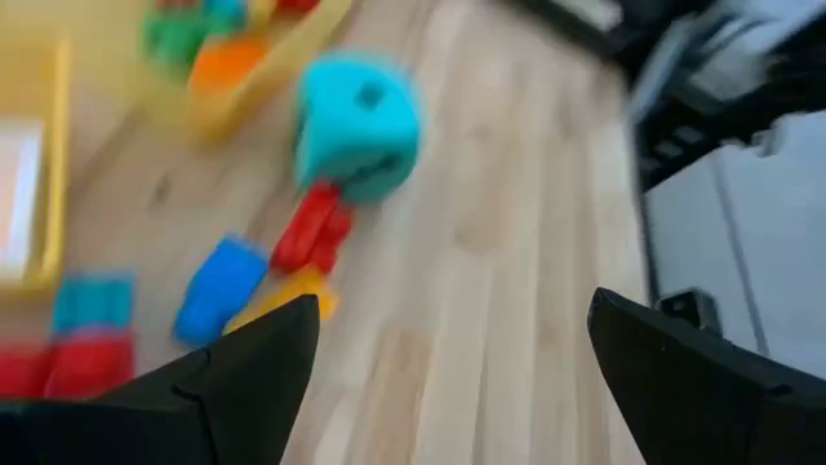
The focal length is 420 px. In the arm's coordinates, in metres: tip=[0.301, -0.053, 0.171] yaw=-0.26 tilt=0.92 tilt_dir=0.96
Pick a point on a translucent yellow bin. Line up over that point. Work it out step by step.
Translucent yellow bin: pixel (101, 21)
Going straight down, the gripper lands at: (311, 396)
Gap right in the image ≈ -0.193 m
Gap up in the image ≈ 0.263 m
Image right, in the arm's axes = (cos(yaw), sin(yaw)) = (cos(-0.26), sin(-0.26)) = (0.966, -0.257)
Image up, in the arm's axes = (-sin(yaw), cos(yaw)) = (0.257, 0.966)
Move = gap right * image right + gap up * image up = -0.193 * (0.966, -0.257) + 0.263 * (0.257, 0.966) = (-0.119, 0.304) m
Target = tip + move = (0.301, -0.053) + (-0.119, 0.304) = (0.182, 0.251) m
Length of the move = sqrt((-0.119)^2 + 0.304^2) = 0.326 m
Lined up before the move (within 0.02 m)? 0.326 >= 0.02, so no
